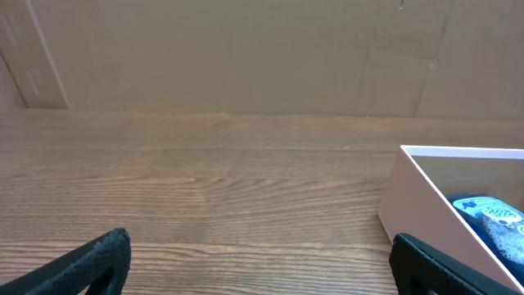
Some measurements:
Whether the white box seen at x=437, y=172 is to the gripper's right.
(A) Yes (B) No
(A)
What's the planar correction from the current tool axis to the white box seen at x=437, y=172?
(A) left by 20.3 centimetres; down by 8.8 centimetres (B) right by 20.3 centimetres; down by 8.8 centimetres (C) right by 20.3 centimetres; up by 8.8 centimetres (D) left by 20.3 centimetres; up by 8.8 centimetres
(B)
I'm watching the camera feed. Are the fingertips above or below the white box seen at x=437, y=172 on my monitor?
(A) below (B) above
(A)
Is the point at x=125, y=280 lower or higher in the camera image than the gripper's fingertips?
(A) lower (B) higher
(A)
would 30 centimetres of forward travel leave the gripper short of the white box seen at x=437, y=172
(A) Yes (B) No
(B)
